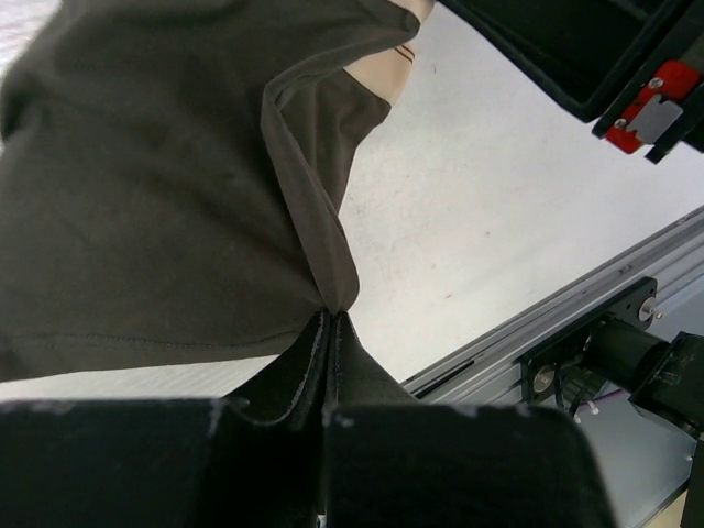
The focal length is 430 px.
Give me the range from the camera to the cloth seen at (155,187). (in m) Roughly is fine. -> Around 0.20 m.
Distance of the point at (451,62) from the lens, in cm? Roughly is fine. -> That's 27 cm.
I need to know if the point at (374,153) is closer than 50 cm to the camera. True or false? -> True.
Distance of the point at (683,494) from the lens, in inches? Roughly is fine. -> Somewhere near 32 in.
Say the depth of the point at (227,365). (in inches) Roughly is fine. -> The point at (227,365) sits about 10 in away.
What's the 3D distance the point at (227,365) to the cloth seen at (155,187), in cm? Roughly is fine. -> Roughly 12 cm in a straight line.
